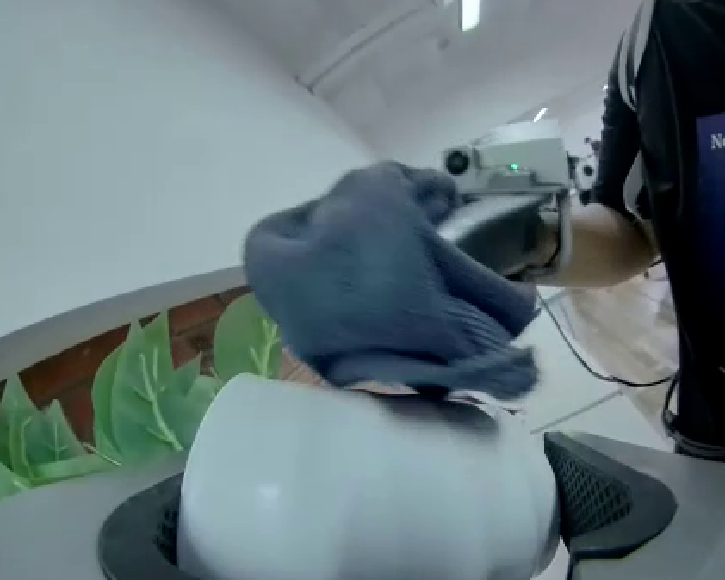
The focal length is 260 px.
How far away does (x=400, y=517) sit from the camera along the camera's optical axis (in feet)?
0.143

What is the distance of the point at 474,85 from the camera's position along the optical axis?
8.340 feet

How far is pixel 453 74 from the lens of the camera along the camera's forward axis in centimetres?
253.2

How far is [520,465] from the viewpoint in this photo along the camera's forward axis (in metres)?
0.056

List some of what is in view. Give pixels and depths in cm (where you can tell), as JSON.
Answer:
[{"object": "pot", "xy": [360, 503], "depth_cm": 4.5}, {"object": "cloth", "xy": [374, 288]}]

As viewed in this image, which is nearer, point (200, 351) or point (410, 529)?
point (410, 529)

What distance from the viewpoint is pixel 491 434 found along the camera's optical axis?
6.2 centimetres

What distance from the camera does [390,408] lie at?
6.4 centimetres

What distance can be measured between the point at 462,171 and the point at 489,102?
11.806ft

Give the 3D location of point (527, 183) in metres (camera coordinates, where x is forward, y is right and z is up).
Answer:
(0.133, 0.097, 0.067)

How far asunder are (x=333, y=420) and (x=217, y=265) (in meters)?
0.362

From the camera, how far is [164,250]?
0.292 meters

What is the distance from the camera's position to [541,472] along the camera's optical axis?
0.185ft

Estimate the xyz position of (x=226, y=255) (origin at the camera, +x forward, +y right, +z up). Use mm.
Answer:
(378, -204, 53)

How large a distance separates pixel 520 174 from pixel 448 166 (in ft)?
0.159

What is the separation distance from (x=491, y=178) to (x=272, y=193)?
0.551 meters

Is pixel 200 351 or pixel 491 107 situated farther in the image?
pixel 491 107

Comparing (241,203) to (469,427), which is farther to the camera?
(241,203)
